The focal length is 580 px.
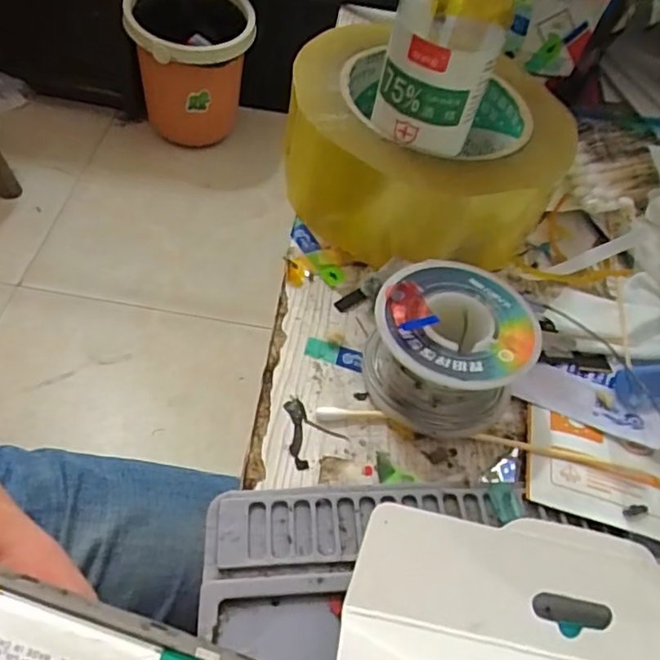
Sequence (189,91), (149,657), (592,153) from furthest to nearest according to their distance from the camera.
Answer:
(189,91) > (592,153) > (149,657)

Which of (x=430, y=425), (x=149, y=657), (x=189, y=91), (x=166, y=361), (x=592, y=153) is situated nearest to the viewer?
(x=149, y=657)

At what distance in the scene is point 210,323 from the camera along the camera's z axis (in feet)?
3.740

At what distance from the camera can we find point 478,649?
0.151m

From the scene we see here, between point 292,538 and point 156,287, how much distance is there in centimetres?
107.2

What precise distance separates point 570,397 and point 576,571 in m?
0.074

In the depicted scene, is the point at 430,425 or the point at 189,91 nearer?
the point at 430,425

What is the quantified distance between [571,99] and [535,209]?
0.402ft

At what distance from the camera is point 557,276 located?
0.257 metres

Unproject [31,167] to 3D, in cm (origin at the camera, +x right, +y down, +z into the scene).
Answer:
(-67.5, -36.6, 132.0)

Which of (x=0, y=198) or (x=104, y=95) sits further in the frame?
(x=104, y=95)

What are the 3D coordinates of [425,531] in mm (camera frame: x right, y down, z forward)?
(26, 54, 157)

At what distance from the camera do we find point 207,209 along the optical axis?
1.344m

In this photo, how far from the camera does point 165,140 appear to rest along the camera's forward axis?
4.757 feet

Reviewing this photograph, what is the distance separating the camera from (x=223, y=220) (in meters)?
1.342

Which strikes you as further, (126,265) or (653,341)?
(126,265)

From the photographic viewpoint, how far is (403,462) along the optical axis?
0.196 metres

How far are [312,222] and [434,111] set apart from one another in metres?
0.074

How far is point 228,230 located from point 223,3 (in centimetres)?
59.8

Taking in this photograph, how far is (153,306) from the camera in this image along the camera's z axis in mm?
1145

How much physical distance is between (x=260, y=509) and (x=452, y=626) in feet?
0.202

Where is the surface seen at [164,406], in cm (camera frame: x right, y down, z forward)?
(-28.9, 13.4, 102.3)

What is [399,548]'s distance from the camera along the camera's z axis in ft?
0.509
